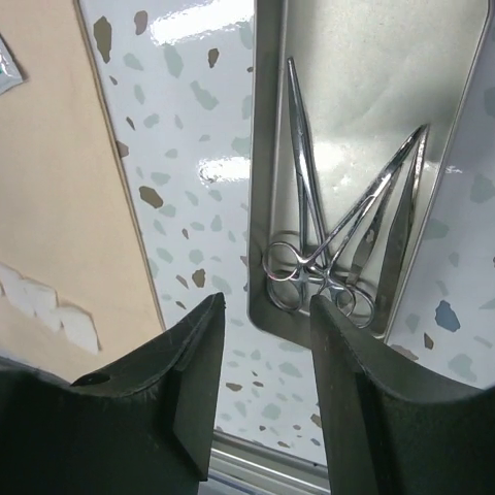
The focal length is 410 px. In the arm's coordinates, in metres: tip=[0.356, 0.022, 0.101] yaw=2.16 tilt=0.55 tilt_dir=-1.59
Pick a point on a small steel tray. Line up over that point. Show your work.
Small steel tray: at (387, 66)
Going straight down, the gripper lands at: (346, 203)
Error right in the image ≈ 0.013 m
Error up in the image ≈ 0.070 m
Image right, in the arm's axes = (cos(yaw), sin(yaw)) = (cos(2.16), sin(2.16)) = (-0.556, 0.831)
Image up, in the arm's axes = (-sin(yaw), cos(yaw)) = (-0.831, -0.556)
Move = error right × image right + error up × image up = 0.013 × (-0.556, 0.831) + 0.070 × (-0.831, -0.556) = (-0.065, -0.028) m
Target = tip + move = (0.356, 0.022) + (-0.065, -0.028) = (0.291, -0.006) m
Distance to move = √((-0.065)² + (-0.028)²) = 0.071 m
Already lined up (within 0.02 m)? 0.071 ≥ 0.02, so no
